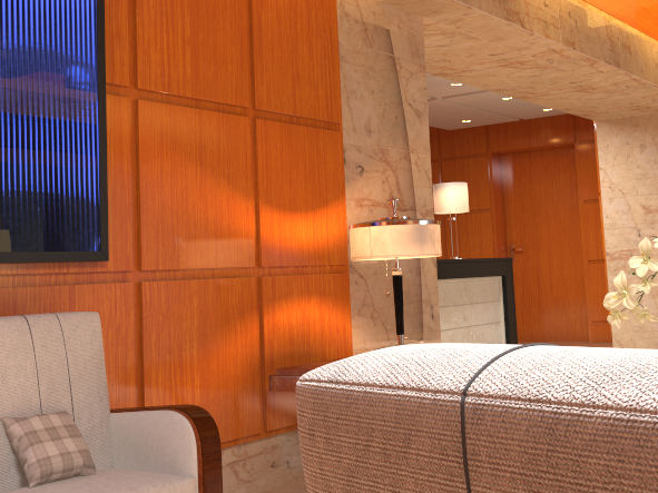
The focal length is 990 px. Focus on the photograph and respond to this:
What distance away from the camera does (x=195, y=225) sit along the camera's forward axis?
15.1 feet

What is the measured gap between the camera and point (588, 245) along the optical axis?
13.1 metres

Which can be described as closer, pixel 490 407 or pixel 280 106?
pixel 490 407

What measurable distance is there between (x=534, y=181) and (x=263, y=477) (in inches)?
382

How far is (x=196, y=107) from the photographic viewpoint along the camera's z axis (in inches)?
184

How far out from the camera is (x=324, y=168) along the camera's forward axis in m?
5.44

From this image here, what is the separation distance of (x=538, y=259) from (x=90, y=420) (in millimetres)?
10915

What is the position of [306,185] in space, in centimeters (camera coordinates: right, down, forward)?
(-12, -33, 530)

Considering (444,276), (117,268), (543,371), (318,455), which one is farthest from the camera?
(444,276)

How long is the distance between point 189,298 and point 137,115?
86 centimetres

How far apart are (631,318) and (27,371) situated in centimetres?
914

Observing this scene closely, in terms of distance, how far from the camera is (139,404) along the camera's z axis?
4.30 m

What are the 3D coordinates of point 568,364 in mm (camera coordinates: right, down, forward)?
(136, 67, 565)

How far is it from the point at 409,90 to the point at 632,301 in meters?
4.40

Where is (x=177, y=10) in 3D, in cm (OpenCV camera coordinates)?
(-71, -110, 456)

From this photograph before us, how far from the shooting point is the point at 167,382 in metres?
4.41

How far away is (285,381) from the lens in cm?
466

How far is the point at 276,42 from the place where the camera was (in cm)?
515

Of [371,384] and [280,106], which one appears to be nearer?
[371,384]

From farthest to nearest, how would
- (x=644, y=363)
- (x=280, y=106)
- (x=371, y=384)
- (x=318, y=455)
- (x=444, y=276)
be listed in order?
(x=444, y=276)
(x=280, y=106)
(x=318, y=455)
(x=371, y=384)
(x=644, y=363)

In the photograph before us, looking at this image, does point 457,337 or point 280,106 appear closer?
point 280,106

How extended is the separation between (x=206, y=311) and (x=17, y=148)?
126cm

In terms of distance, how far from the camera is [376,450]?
0.67 m
